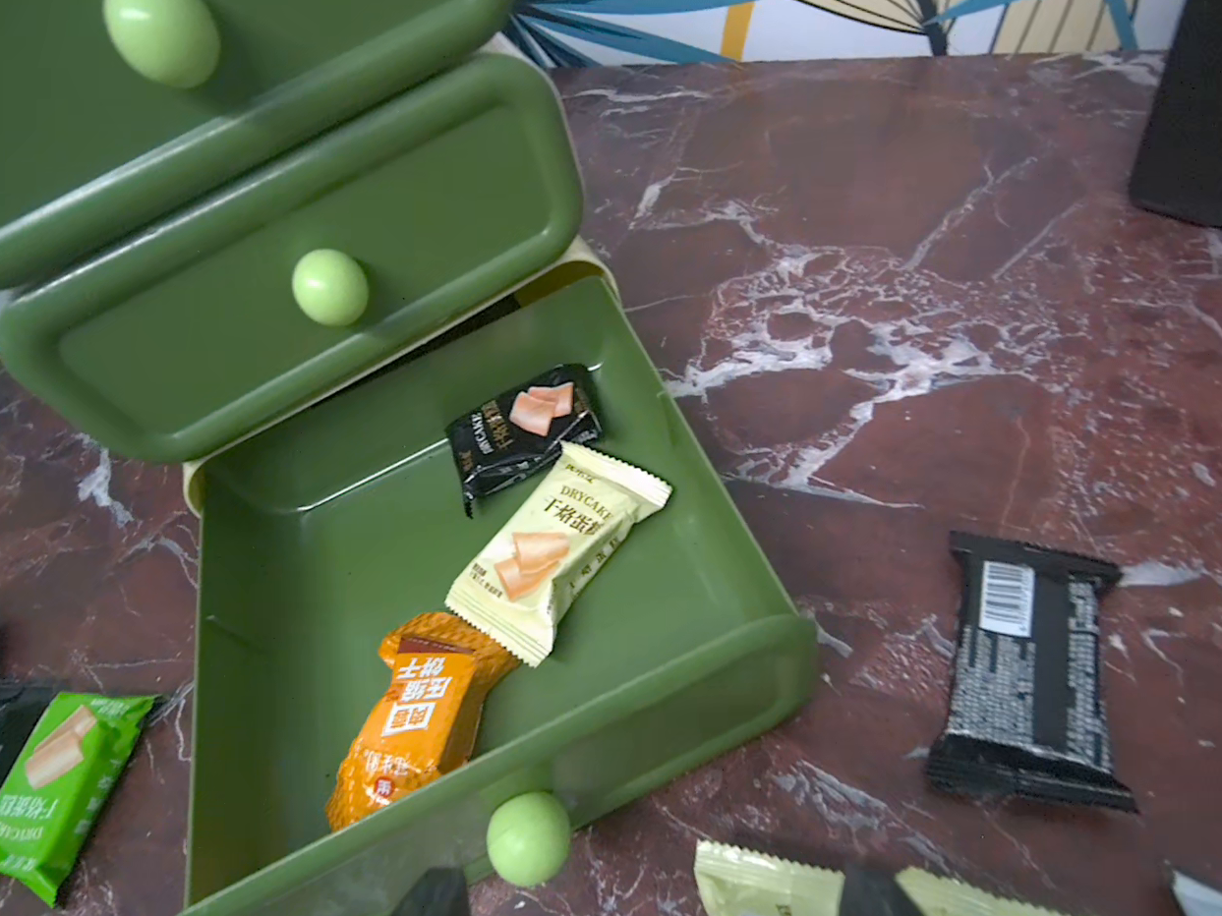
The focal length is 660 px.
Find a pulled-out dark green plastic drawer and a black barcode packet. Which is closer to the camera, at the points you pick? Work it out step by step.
Pulled-out dark green plastic drawer: pixel (294, 573), depth ≈ 30.8 cm
Black barcode packet: pixel (1031, 676), depth ≈ 20.8 cm
Comparison: 20.8 < 30.8
Closer to the camera: black barcode packet
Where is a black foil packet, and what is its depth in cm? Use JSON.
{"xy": [525, 430], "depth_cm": 30.1}
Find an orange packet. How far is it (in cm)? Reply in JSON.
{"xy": [412, 725], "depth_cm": 23.1}
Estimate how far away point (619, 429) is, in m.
0.308
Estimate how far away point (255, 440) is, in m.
0.285
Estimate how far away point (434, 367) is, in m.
0.299
